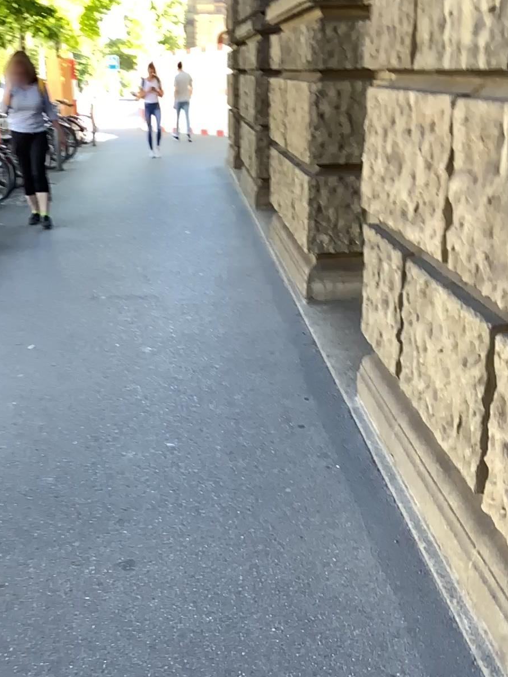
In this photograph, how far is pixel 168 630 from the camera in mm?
2283

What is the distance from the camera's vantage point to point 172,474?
10.5 feet

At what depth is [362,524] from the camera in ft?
9.14

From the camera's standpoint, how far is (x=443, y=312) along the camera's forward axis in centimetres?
250

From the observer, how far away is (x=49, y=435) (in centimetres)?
356

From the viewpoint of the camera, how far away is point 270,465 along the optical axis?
3.23m

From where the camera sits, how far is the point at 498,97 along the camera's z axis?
7.22 feet

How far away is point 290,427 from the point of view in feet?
11.7

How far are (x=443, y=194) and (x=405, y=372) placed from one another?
0.74 meters

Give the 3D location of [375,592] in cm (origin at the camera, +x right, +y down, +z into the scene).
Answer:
(33, 69, 242)

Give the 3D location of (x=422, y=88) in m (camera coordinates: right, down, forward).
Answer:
(0.48, -0.72, 2.67)

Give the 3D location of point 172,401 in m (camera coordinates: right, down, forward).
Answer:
(-0.35, 0.27, 3.88)

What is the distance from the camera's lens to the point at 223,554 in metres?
2.64
